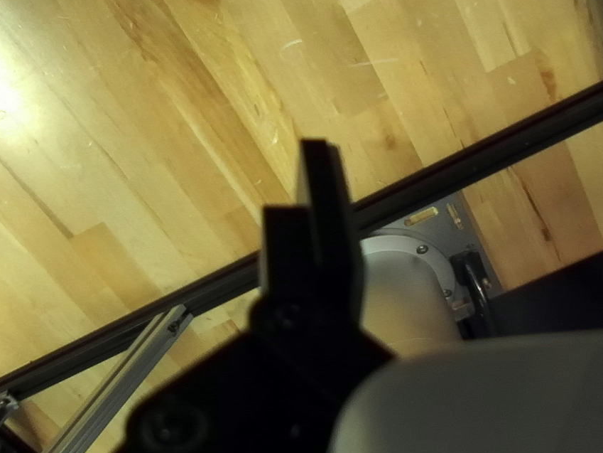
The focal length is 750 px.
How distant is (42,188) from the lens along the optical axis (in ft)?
1.907

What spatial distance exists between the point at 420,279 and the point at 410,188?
7.5 cm

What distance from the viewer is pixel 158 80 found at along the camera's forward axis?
0.541 metres

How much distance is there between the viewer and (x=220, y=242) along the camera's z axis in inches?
24.82

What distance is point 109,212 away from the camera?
0.601 meters

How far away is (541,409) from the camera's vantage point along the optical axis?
7.3 cm

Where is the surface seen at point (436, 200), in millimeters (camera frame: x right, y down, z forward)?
(107, -22, 615)

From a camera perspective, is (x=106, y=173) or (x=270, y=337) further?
(x=106, y=173)

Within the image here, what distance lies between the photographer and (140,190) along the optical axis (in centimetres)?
59.3

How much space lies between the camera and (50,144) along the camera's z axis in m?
0.560

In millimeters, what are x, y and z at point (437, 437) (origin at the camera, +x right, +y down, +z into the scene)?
(12, 19, 71)

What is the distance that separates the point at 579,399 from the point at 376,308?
0.494 meters

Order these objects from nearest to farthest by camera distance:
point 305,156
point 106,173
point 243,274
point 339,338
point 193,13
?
point 339,338
point 305,156
point 193,13
point 106,173
point 243,274

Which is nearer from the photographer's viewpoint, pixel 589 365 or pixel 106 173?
pixel 589 365

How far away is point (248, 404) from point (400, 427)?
30mm

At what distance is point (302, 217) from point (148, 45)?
42.8cm

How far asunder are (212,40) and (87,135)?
0.121 m

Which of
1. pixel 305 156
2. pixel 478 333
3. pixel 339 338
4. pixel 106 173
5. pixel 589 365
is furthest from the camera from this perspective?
pixel 478 333

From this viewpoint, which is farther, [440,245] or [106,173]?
[440,245]

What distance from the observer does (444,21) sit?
54.3cm

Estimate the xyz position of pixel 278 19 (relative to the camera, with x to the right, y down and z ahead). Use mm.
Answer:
(-17, -146, 525)

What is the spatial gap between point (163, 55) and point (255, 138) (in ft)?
0.316

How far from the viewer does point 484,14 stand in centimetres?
54.3
